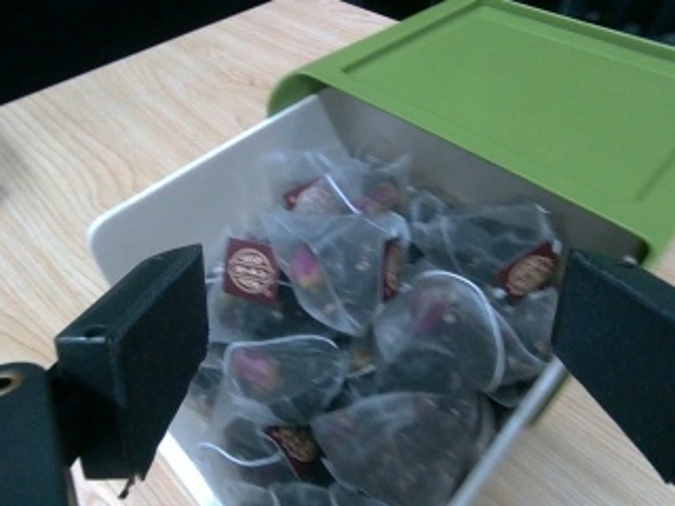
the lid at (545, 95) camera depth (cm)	17.4
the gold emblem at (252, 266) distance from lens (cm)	15.5
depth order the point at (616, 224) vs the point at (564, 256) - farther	point at (564, 256)
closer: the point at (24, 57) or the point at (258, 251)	point at (258, 251)
